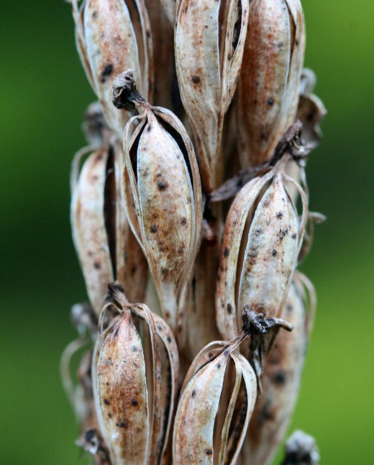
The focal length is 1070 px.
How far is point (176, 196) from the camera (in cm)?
8.5
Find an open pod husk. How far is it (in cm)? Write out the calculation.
Location: (162, 198)
Opposite edges: (129, 70), (183, 342)
Apparent span = sqrt((183 - 129)^2 + (342 - 70)^2) = 277 px
Actual span ≈ 2.2 cm
Depth = focal length * actual span / apparent span = 1070 * 2.2 / 277 = 8.5 cm
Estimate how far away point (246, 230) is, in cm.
8.8
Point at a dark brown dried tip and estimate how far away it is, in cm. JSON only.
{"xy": [261, 322], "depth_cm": 8.5}
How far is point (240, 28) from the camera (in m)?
0.086
